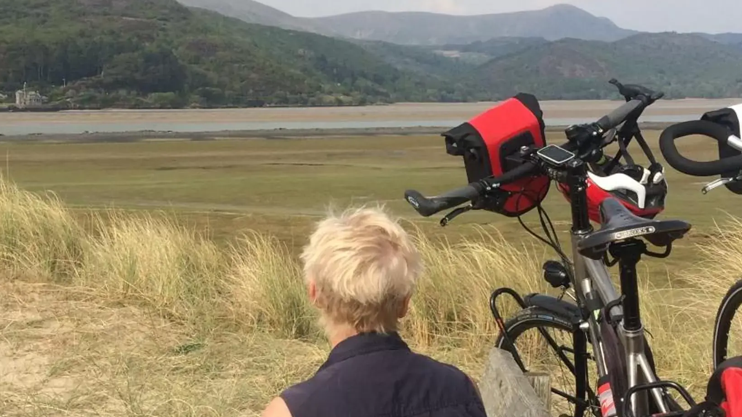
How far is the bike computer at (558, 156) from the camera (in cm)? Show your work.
Edge pixels: (535, 153), (580, 162)
Physical span ≈ 14.5 cm
Span in the image = √((580 - 535)² + (162 - 153)²) = 46 px
Focal length ≈ 960 px
Distance = focal length · physical span / span in the image = 960 · 14.5 / 46 = 302.6 cm
